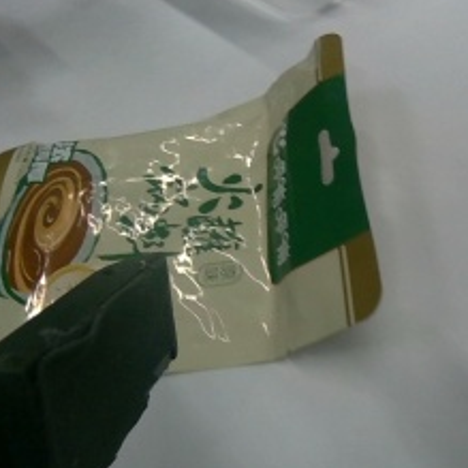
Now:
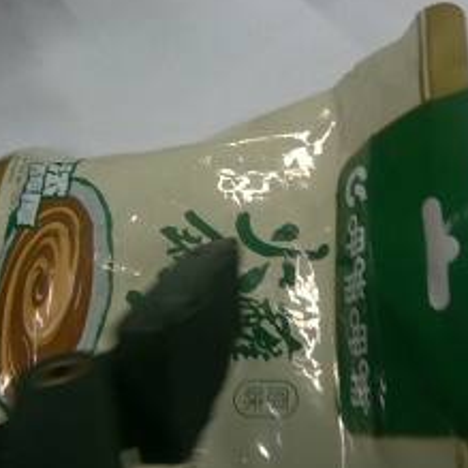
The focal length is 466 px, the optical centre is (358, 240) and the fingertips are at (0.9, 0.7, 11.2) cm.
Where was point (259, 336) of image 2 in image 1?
[214, 237]
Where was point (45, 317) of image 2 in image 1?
[55, 232]
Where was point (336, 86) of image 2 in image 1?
[266, 93]
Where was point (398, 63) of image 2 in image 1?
[303, 69]
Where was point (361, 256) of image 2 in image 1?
[282, 176]
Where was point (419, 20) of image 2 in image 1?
[316, 43]
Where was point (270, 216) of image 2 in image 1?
[222, 168]
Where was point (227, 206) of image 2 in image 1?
[192, 162]
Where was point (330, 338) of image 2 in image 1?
[263, 234]
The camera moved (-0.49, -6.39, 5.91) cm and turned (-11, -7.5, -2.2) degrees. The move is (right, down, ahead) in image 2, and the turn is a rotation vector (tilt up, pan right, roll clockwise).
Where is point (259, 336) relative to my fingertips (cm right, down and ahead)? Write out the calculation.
In image 1: (214, 237)
Lens distortion: small
Without the rotation = (214, 237) rotated by (11, 7.5, 2.2) degrees = (278, 143)
Shift in y = 143 - 336 = -193 px
Pixels from centre = 143 - 240 = -97 px
Depth = (focal length * move down - pixels from centre * move ahead) / shift = (466 * (-6.39) - (-97) * 5.91) / (-193) = (-2977.74 - (-573.27)) / (-193) = -2404.47 / (-193) = 12.5 cm
Right of the camera = (x - centre x) * depth / focal length = (259 - 358) * 12.5 / 466 = -2.7 cm
Down from the camera = (y - centre y) * depth / focal length = (336 - 240) * 12.5 / 466 = 2.6 cm
From the fingertips = (right, down, depth) - fingertips = (-2.7, 2.6, 12.5) - (0.9, 0.7, 11.2) = (-3.6, 1.9, 1.3) cm
Between the fingers? no
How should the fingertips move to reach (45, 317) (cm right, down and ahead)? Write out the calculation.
In image 1: (55, 232)
Lens distortion: small
Without the rotation = (55, 232) rotated by (11, 7.5, 2.2) degrees = (132, 135)
Shift in y = 135 - 317 = -182 px
Pixels from centre = 135 - 240 = -105 px
Depth = (focal length * move down - pixels from centre * move ahead) / shift = (466 * (-6.39) - (-105) * 5.91) / (-182) = (-2977.74 - (-620.55)) / (-182) = -2357.19 / (-182) = 13.0 cm
Right of the camera = (x - centre x) * depth / focal length = (45 - 358) * 13.0 / 466 = -8.7 cm
Down from the camera = (y - centre y) * depth / focal length = (317 - 240) * 13.0 / 466 = 2.1 cm
From the fingertips = (right, down, depth) - fingertips = (-8.7, 2.1, 13.0) - (0.9, 0.7, 11.2) = (-9.6, 1.4, 1.8) cm
Between the fingers? no
